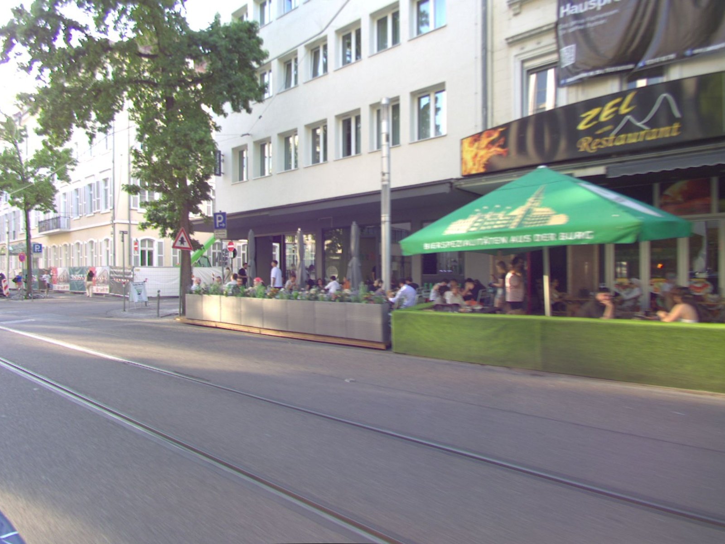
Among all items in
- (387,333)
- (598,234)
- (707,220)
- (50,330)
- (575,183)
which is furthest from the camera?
(50,330)

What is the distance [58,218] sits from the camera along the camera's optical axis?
117 ft

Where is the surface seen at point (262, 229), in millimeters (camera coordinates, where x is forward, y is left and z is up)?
(19810, 4454, 1829)

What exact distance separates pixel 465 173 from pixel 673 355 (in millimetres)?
6354

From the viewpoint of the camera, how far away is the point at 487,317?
7.79 metres

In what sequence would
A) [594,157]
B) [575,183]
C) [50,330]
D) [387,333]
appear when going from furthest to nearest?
[50,330] → [594,157] → [387,333] → [575,183]

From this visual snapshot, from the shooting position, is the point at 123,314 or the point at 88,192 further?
the point at 88,192

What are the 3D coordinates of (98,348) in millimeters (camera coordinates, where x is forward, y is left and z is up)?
(9232, 5604, -1579)

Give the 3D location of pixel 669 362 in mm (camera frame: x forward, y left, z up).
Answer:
(6307, -4054, -1164)

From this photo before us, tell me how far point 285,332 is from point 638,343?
7239 mm

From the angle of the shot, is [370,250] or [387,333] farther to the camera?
[370,250]

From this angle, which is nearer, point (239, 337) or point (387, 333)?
point (387, 333)

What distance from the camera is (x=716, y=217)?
10526 mm

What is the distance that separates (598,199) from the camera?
6.99 m

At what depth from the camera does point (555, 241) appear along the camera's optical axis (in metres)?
6.90

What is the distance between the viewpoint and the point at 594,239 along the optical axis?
6533 mm

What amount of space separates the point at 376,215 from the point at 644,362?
10.5 m

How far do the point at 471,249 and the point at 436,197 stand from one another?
5.46 m

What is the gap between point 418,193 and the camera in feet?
39.6

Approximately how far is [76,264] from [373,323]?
3319cm

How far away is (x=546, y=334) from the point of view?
7177mm

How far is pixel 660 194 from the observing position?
1106 centimetres

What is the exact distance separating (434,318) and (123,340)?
24.1 ft
